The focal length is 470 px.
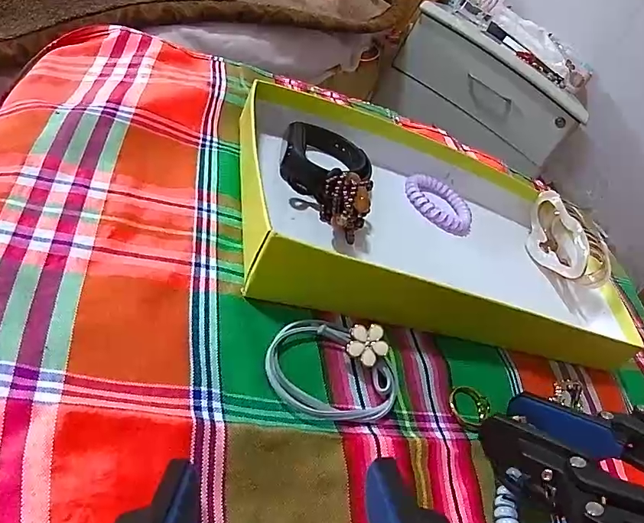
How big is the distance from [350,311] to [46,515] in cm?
14.2

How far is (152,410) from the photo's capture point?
132 millimetres

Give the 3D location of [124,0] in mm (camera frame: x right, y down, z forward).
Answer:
(-192, -282, 405)

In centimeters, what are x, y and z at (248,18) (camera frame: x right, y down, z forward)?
(-8.1, -30.0, 51.5)

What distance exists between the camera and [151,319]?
157 mm

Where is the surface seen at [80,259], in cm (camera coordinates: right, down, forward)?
(-9.0, -0.4, 16.1)

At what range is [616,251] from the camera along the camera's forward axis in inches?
51.35

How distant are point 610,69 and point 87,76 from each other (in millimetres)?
1388

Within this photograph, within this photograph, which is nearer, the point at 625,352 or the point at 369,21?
the point at 625,352

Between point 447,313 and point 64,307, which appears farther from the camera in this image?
point 447,313

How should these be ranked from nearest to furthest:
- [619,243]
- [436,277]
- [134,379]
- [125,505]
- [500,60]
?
[125,505] < [134,379] < [436,277] < [500,60] < [619,243]

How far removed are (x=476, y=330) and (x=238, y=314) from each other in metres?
0.118

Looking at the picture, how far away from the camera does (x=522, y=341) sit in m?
0.235

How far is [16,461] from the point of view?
0.331ft

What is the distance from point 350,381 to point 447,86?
873mm

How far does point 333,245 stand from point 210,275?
69 mm

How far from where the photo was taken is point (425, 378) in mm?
197

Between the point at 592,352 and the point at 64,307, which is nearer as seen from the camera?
the point at 64,307

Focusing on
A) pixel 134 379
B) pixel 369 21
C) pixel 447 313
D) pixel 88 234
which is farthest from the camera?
pixel 369 21

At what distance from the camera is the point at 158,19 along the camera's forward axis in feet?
1.383

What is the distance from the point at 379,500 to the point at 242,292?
107 millimetres

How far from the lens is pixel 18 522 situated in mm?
90

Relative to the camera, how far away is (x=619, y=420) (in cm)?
17.4
